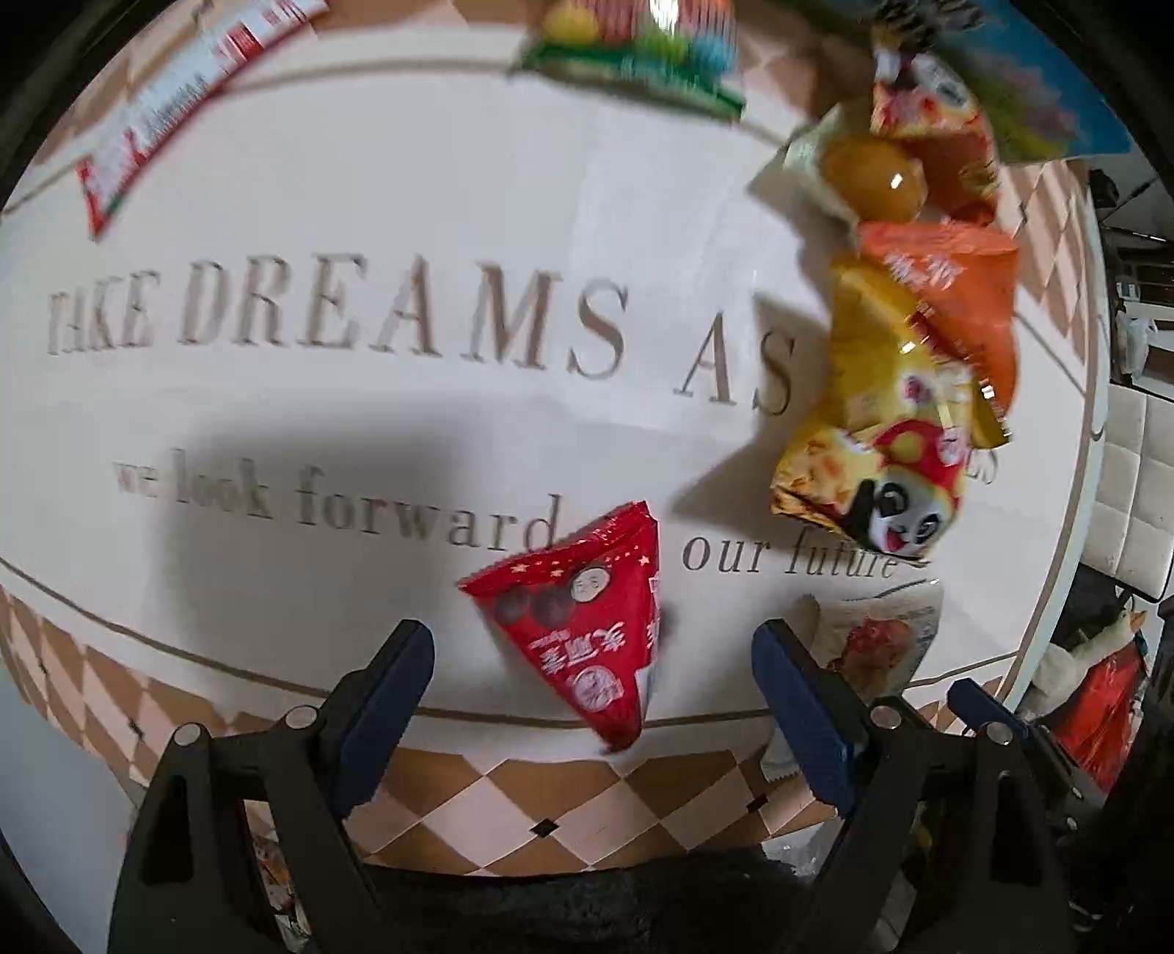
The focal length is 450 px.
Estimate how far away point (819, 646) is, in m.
0.154
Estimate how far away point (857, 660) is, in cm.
15.5
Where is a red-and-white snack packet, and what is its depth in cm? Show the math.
Pixel: (577, 604)
Edge pixels: (537, 670), (658, 558)
Size in pixels = √((658 - 537)² + (670 - 558)²) = 165 px
Real size ≈ 4.9 cm
Distance = focal length · real size / size in pixels = 450 · 4.9 / 165 = 13.4 cm
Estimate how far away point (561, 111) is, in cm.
9.3
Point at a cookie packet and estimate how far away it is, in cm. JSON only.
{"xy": [874, 468], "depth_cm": 10.5}
